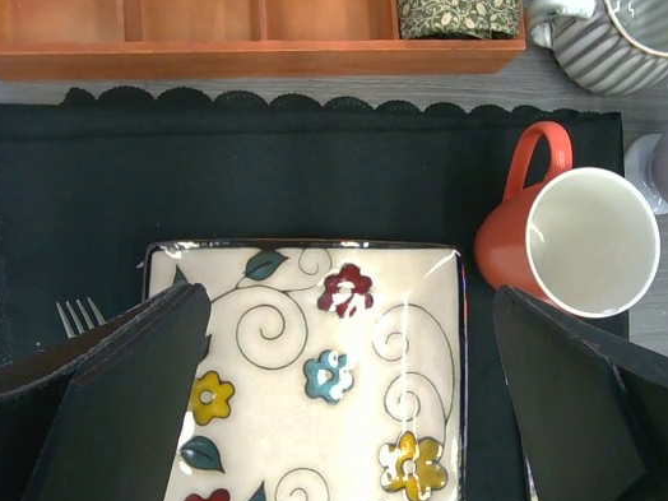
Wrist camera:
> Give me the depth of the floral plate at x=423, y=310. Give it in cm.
It's roughly 34 centimeters from the lens.
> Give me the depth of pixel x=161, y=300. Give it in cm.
It's roughly 13 centimeters from the lens.
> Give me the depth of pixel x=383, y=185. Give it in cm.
It's roughly 35 centimeters from the lens.
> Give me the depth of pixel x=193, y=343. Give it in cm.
It's roughly 14 centimeters from the lens.
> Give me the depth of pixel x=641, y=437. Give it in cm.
It's roughly 7 centimeters from the lens.
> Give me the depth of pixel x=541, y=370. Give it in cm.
It's roughly 11 centimeters from the lens.
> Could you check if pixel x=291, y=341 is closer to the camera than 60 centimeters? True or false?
true
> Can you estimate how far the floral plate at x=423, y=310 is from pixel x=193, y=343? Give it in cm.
That's roughly 23 centimeters.
